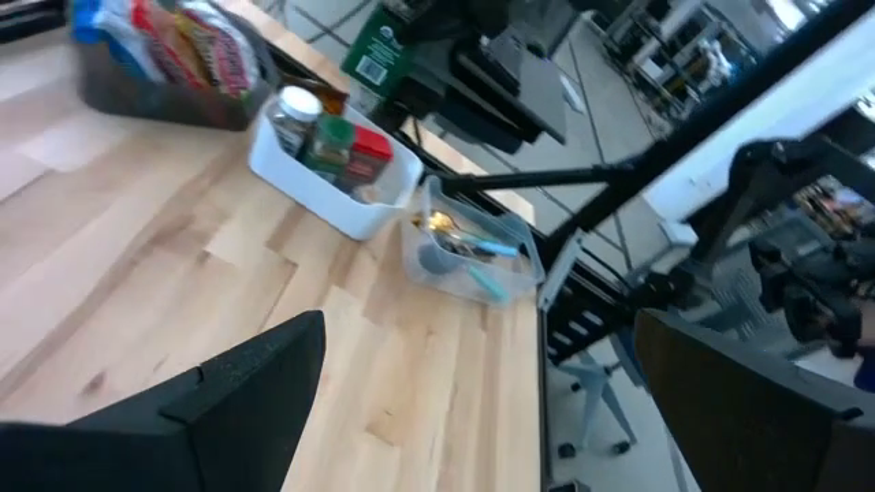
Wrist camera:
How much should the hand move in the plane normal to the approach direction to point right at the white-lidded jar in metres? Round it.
0.17 m left, then 0.04 m up
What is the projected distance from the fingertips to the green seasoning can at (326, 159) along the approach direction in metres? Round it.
0.42 m
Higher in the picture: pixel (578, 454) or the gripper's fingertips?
the gripper's fingertips
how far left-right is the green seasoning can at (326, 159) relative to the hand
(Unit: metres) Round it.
0.15 m left
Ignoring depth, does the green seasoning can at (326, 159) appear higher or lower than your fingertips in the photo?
higher
